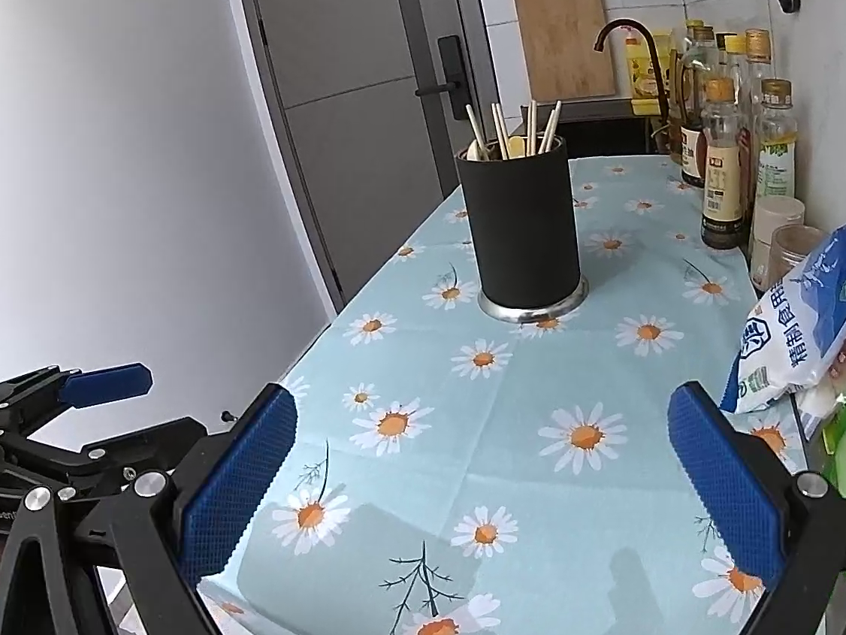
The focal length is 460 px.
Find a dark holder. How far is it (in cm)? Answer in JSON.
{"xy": [520, 201], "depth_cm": 41.0}
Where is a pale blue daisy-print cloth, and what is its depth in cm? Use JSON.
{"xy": [482, 524], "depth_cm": 26.4}
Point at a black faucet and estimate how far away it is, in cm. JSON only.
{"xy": [624, 22], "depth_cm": 100.8}
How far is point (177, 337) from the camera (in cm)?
132.0
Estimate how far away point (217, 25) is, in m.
1.399
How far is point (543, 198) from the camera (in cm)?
41.3
